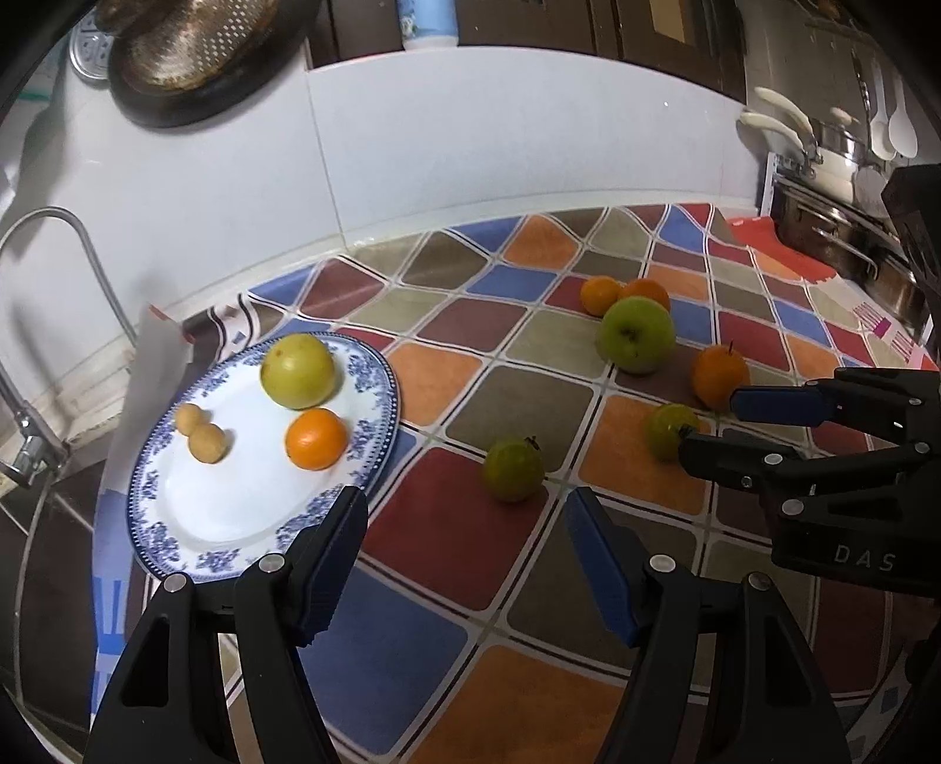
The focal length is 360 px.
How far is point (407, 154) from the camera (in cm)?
30.0
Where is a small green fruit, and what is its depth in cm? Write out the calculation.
Pixel: (514, 471)
Opposite edges: (510, 439), (516, 501)
Size in pixels = sqrt((516 - 510)^2 + (501 - 439)^2) = 62 px
Physical size ≈ 2.8 cm
Distance = focal length * physical size / size in pixels = 360 * 2.8 / 62 = 16.3 cm
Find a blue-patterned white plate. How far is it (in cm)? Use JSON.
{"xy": [197, 518], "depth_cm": 16.5}
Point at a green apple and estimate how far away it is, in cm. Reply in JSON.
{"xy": [635, 332], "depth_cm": 19.4}
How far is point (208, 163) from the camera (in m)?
0.23
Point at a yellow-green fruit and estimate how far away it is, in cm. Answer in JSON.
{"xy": [299, 375], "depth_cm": 20.2}
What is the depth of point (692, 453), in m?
0.12
